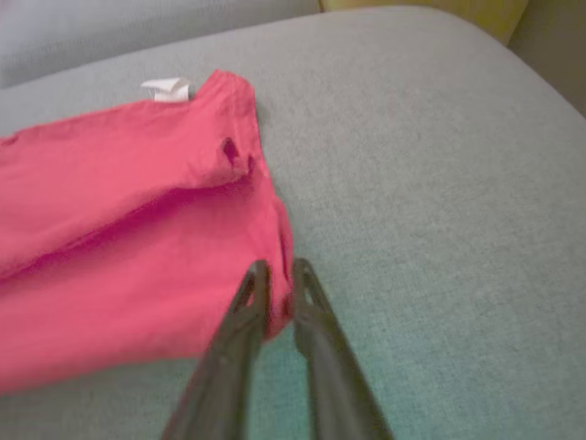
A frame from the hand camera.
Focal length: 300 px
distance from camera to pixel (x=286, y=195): 19.1 centimeters
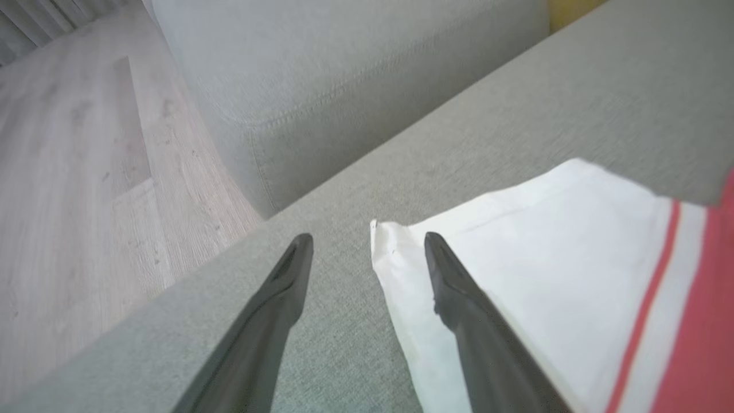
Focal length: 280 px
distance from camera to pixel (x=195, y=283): 17.6 centimeters
